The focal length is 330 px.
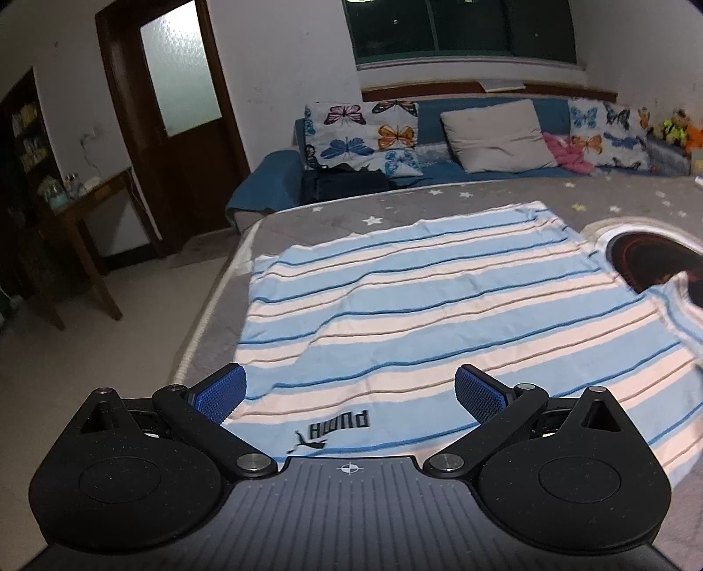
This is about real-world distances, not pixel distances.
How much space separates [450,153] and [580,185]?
1.355 m

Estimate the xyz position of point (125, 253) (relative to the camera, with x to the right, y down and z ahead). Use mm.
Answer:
(-1864, -286, 2255)

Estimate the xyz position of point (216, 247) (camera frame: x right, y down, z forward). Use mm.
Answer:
(-932, -284, 2156)

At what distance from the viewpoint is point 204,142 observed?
6.571ft

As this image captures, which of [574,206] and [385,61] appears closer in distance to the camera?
[574,206]

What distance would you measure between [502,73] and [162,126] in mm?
2614

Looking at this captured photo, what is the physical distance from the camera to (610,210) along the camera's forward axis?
0.397 m

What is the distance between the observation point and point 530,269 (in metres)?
0.311

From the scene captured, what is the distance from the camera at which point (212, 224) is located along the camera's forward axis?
2.366 metres

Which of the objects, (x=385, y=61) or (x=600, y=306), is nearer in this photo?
(x=600, y=306)

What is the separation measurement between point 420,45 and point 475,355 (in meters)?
2.701

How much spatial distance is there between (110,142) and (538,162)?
2794 millimetres

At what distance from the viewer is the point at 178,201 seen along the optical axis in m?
2.253

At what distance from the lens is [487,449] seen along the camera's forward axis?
0.214 ft

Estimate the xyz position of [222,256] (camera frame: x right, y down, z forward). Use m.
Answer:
(-0.834, -0.209, 2.038)

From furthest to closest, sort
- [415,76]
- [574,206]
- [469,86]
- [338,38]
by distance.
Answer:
[415,76]
[469,86]
[338,38]
[574,206]

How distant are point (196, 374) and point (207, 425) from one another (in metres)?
0.242

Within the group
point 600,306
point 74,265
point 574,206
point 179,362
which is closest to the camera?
point 600,306

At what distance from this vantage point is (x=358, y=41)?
2.021 meters

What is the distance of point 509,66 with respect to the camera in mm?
1899

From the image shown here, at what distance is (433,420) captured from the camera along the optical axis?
7.97 inches

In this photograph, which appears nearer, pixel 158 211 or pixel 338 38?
pixel 338 38
